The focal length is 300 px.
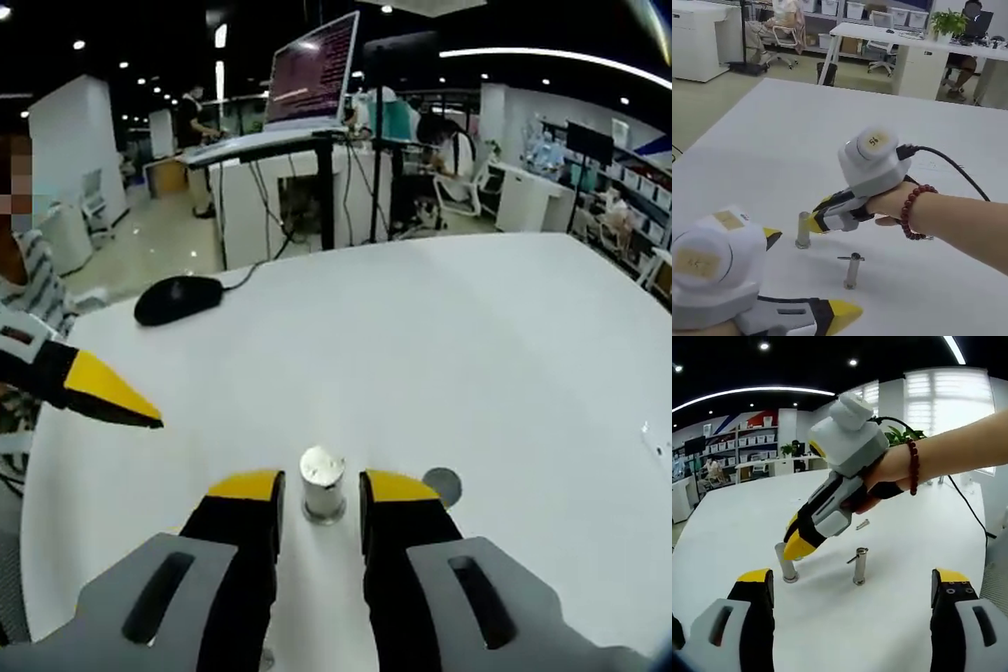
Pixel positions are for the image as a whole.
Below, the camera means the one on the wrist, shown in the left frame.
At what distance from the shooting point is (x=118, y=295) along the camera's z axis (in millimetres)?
1763

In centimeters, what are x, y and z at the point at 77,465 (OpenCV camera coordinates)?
(-20.4, 10.4, 15.2)

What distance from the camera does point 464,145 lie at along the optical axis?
5.082 feet

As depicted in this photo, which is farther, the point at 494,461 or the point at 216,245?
the point at 216,245

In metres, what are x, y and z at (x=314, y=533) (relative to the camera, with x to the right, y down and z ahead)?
(-0.011, 0.114, 0.145)

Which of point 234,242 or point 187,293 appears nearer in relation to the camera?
point 187,293

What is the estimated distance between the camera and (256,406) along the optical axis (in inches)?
8.50

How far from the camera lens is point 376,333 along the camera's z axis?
0.287m

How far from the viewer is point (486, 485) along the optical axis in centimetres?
16.6

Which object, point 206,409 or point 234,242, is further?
point 234,242

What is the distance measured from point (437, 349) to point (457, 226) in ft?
8.960

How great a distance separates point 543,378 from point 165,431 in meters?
0.341

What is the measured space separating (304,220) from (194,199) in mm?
1649

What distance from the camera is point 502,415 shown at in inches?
8.30

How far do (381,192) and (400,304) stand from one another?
182.6 centimetres

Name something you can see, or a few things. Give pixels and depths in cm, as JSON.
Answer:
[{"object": "bare pin", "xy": [322, 473], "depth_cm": 11.5}]

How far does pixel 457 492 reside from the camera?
10.5cm

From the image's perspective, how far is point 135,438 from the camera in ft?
0.597
